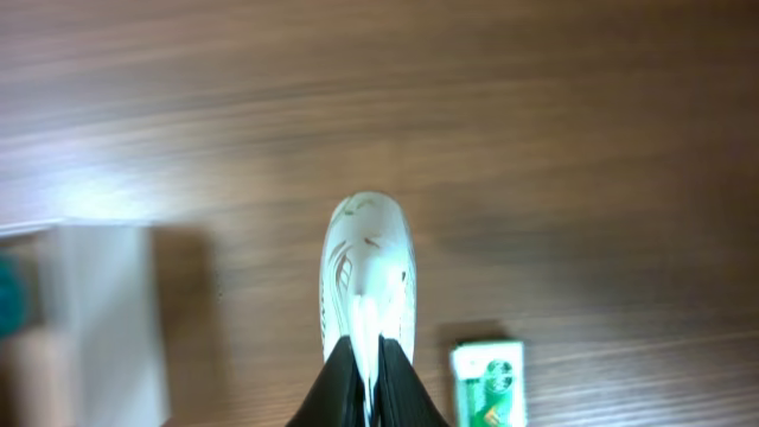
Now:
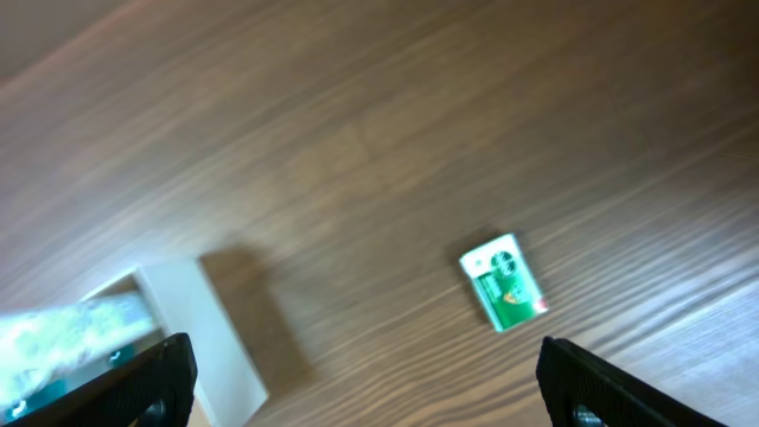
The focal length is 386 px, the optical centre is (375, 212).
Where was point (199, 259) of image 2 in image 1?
[147, 227]
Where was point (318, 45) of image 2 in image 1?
[385, 34]
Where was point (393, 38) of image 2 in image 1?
[473, 64]
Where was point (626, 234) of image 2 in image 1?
[639, 387]
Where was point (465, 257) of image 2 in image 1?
[459, 351]
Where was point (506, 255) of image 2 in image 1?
[506, 367]
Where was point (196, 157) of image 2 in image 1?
[187, 102]
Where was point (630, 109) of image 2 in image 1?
[695, 253]
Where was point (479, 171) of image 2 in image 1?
[510, 255]
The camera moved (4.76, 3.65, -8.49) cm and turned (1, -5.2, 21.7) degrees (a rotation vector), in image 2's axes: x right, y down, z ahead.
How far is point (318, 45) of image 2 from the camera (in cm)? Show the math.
Match in image 1: (385, 34)
Lens distortion: small
Corrected for the turn = (385, 34) rotated by (-1, 5.2, -21.7) degrees = (354, 44)
Shift in x = 354 - 318 = 36 px
Pixels from centre = 354 - 375 = -21 px
Depth = (focal length * move right - pixels from centre * move ahead) / shift = (386 * 4.76 - (-21) * (-8.49)) / 36 = (1837.36 - 178.29) / 36 = 1659.07 / 36 = 46.1 cm
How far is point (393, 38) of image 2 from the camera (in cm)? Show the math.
Match in image 1: (473, 64)
Lens distortion: small
Corrected for the turn = (473, 64) rotated by (-1, 5.2, -21.7) degrees = (447, 36)
Shift in x = 447 - 393 = 54 px
Pixels from centre = 447 - 375 = 72 px
Depth = (focal length * move right - pixels from centre * move ahead) / shift = (386 * 4.76 - 72 * (-8.49)) / 54 = (1837.36 - (-611.28)) / 54 = 2448.64 / 54 = 45.3 cm
